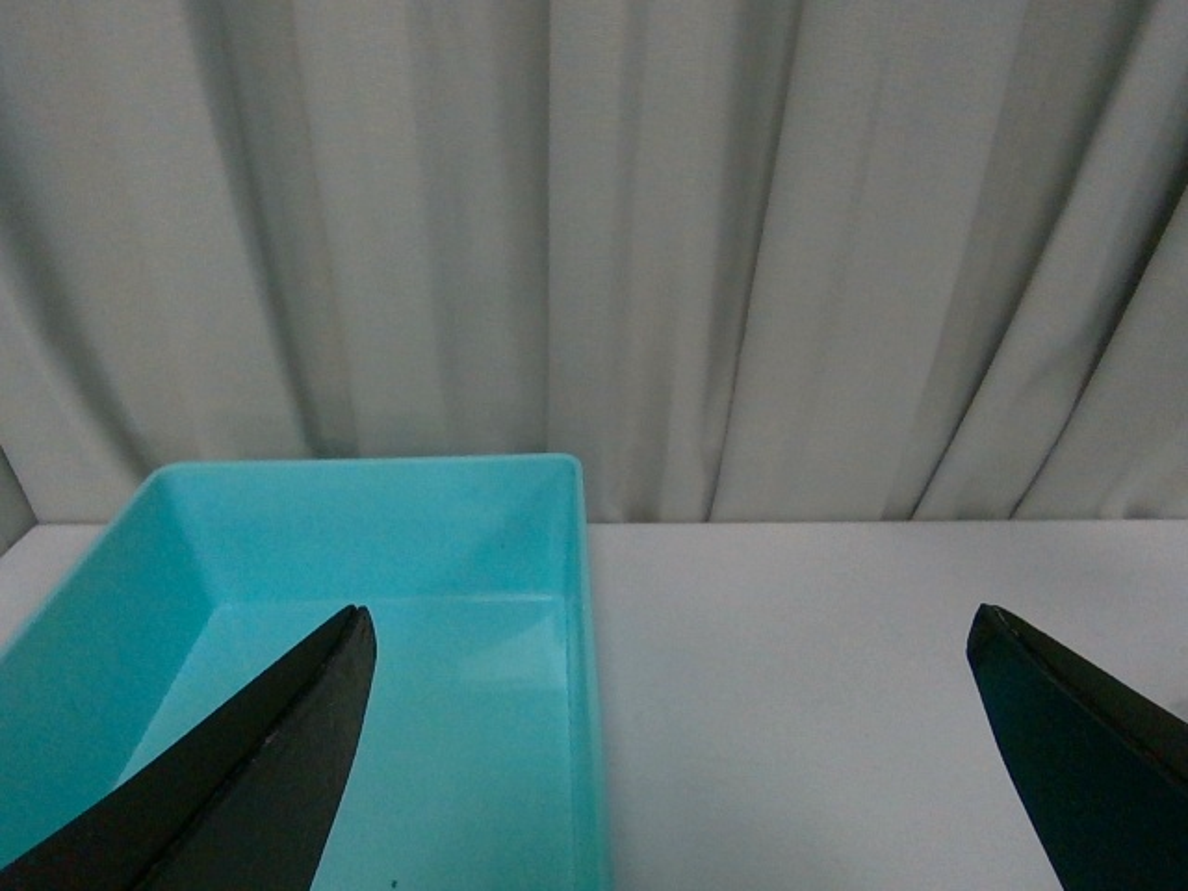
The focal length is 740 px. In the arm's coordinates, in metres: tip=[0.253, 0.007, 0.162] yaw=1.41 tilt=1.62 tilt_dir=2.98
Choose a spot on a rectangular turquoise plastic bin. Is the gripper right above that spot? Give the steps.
Rectangular turquoise plastic bin: pixel (225, 561)
Spot straight below the gripper: below the image
Offset right in the image: about -0.227 m
Offset up in the image: about 0.286 m
Image right, in the arm's axes = (cos(yaw), sin(yaw)) = (cos(1.41), sin(1.41)) = (0.160, 0.987)
Image up, in the arm's axes = (-sin(yaw), cos(yaw)) = (-0.987, 0.160)
Move = offset right * image right + offset up * image up = -0.227 * (0.160, 0.987) + 0.286 * (-0.987, 0.160) = (-0.319, -0.178) m
New position = tip + move = (0.253, 0.007) + (-0.319, -0.178) = (-0.066, -0.171) m
Distance to move = sqrt((-0.319)^2 + (-0.178)^2) = 0.365 m
Lined up (within 0.02 m)? 0.365 >= 0.02, so no
